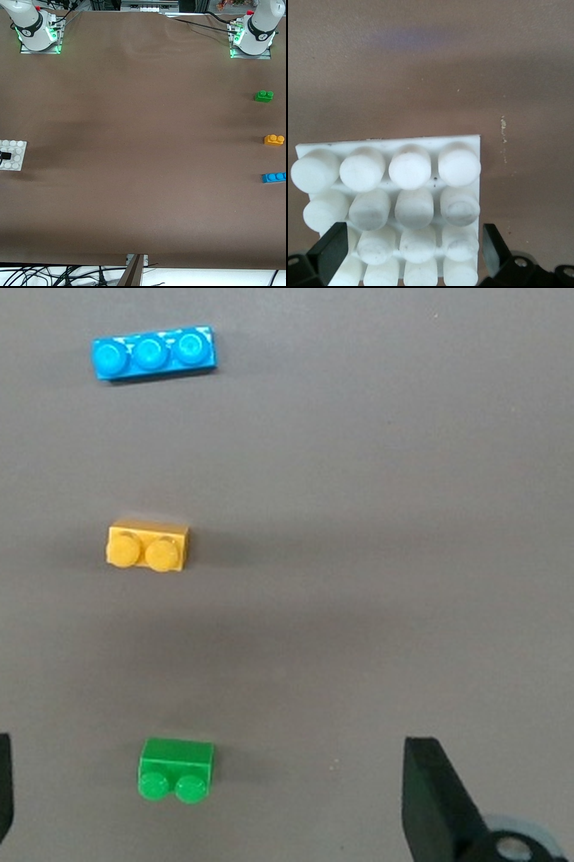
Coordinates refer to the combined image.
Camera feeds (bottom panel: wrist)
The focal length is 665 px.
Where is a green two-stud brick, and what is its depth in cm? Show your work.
Location: (178, 772)
Edge pixels: (138, 766), (213, 775)
Size in pixels = sqrt((213 - 138)^2 + (775 - 766)^2) = 76 px
Physical size: about 6.5 cm
Distance from the camera = focal length * physical size / size in pixels = 665 * 6.5 / 76 = 56.9 cm
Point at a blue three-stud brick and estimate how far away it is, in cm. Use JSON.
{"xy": [152, 357], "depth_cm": 51.1}
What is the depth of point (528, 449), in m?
0.57
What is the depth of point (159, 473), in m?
0.57
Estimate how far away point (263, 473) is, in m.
0.57
